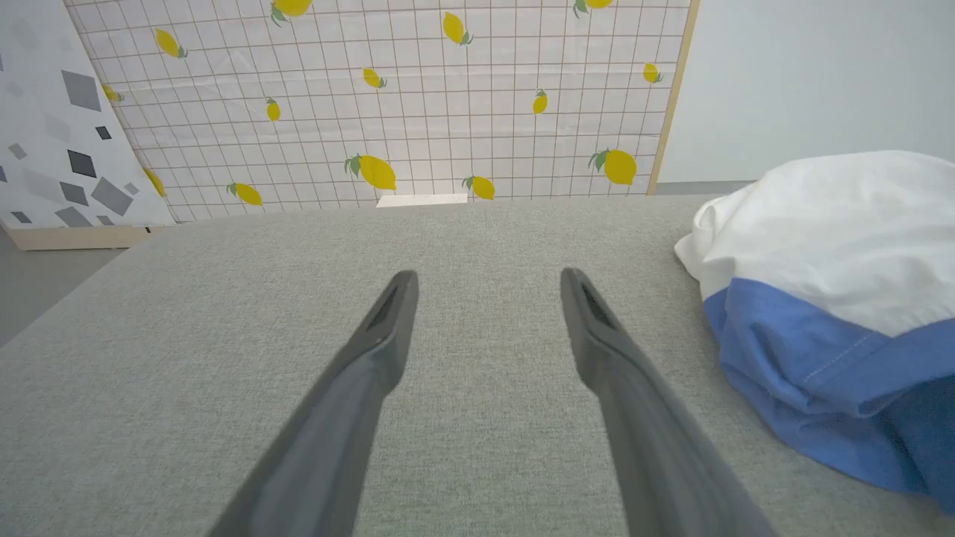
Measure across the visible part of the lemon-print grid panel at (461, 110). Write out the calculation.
Actual size ≈ 124.4 cm
Opposite edges: (115, 110), (665, 110)
Size in pixels = 665 - 115 = 550 px
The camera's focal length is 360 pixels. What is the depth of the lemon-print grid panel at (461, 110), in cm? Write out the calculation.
Distance from the camera = focal length * actual size / size in pixels = 360 * 124.4 / 550 = 81.4 cm
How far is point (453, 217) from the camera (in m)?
0.374
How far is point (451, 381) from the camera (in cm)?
20.2
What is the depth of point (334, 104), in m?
0.798
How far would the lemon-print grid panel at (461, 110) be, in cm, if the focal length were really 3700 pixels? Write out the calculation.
Distance from the camera = focal length * actual size / size in pixels = 3700 * 124.4 / 550 = 836.9 cm
